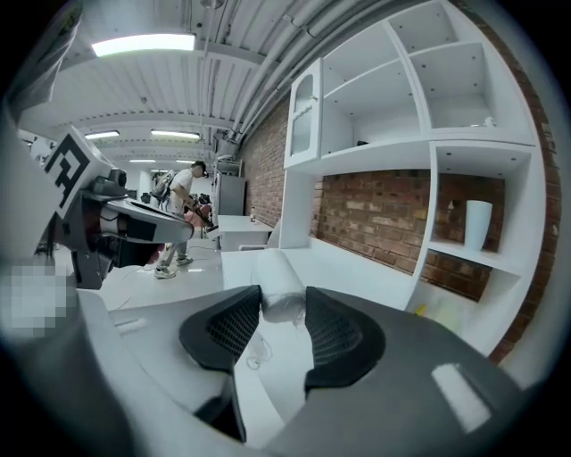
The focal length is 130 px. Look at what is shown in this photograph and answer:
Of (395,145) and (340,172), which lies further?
(340,172)

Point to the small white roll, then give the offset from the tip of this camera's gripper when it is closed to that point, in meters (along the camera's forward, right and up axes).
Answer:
(278, 284), offset (-0.005, 0.002, 0.003)

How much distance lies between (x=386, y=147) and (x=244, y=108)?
2.33m

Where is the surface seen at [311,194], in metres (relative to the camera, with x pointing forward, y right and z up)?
(0.912, 0.187, 0.192)

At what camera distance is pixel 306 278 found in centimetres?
53.1

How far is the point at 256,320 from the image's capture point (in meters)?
0.09

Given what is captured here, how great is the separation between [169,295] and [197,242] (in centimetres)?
190.6

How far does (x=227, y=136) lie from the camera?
3.11 metres

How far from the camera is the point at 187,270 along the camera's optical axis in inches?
66.53

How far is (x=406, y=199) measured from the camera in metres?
0.48

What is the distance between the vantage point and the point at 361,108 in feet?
1.64

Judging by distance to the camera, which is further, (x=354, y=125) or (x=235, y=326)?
(x=354, y=125)

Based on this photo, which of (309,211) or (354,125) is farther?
(309,211)

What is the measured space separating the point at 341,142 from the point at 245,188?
2.48 meters

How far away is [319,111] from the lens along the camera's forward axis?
0.51 meters

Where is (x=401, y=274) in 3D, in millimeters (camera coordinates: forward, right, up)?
(434, 480, -218)

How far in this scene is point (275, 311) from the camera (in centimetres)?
9.1

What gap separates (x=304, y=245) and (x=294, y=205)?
0.30 m
